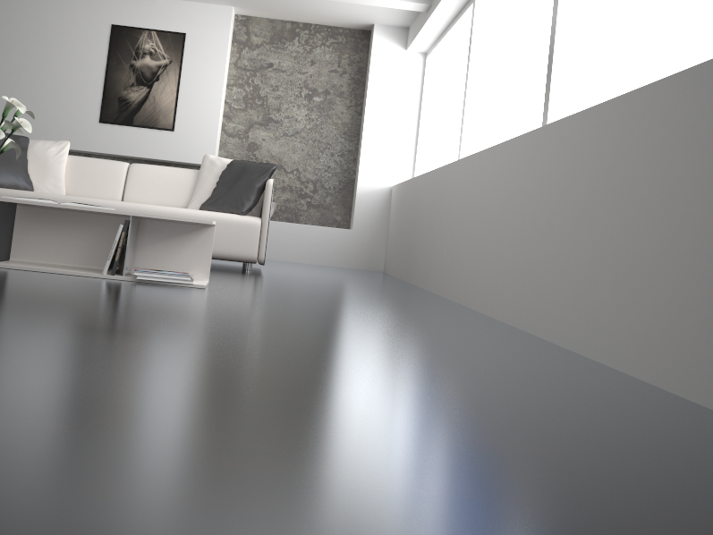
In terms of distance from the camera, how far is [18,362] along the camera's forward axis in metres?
1.52

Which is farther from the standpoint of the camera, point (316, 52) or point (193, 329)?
point (316, 52)

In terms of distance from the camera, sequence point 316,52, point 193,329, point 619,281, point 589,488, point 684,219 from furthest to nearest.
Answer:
point 316,52 > point 619,281 > point 193,329 > point 684,219 > point 589,488

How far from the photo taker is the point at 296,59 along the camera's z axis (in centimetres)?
807

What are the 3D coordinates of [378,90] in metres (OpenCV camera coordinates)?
(0.23, -1.79, 7.89)

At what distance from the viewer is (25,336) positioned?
5.96 ft

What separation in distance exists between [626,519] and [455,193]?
157 inches

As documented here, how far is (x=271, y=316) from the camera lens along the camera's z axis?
9.29 ft

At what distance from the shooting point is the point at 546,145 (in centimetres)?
328

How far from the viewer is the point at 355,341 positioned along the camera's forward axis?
2.42 meters

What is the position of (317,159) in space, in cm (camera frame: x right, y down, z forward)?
(-41, -112, 814)

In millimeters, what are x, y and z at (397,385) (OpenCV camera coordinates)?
(89, 255, 1767)

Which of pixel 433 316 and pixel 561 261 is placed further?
pixel 433 316

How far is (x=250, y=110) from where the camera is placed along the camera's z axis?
26.4ft

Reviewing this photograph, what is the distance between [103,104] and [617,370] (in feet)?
21.1

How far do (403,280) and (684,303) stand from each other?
180 inches

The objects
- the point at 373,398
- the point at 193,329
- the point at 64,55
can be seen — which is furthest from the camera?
the point at 64,55

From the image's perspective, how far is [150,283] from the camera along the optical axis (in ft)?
11.9

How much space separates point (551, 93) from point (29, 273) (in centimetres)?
263

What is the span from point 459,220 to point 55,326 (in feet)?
10.2

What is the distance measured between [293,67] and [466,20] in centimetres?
230

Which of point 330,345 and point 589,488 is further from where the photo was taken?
point 330,345

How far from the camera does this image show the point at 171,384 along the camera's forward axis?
150 cm
